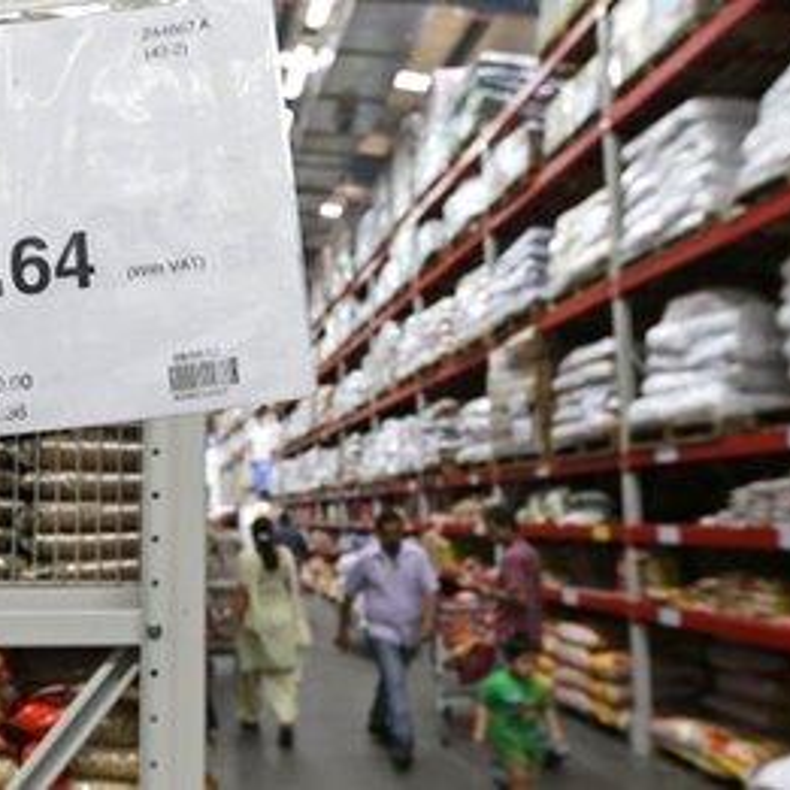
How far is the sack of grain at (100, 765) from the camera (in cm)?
167.2
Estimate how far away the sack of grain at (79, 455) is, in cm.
175.9
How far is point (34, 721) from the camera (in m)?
1.71
